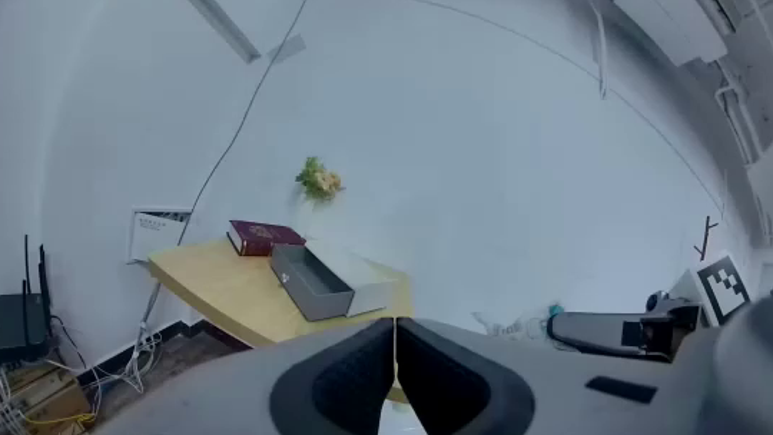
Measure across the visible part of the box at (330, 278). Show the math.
True span ≈ 23.0 cm
Opposite edges: (282, 284), (380, 272)
Span in the image = sqrt((380 - 282)^2 + (284 - 272)^2) = 99 px
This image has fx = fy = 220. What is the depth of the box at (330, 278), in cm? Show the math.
Depth = focal length * true span / span in the image = 220 * 23.0 / 99 = 51.1 cm
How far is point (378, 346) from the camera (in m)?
0.087
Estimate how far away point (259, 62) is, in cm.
80.4
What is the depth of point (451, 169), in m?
0.860
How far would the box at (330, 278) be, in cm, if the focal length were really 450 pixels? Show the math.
Depth = focal length * true span / span in the image = 450 * 23.0 / 99 = 104.5 cm
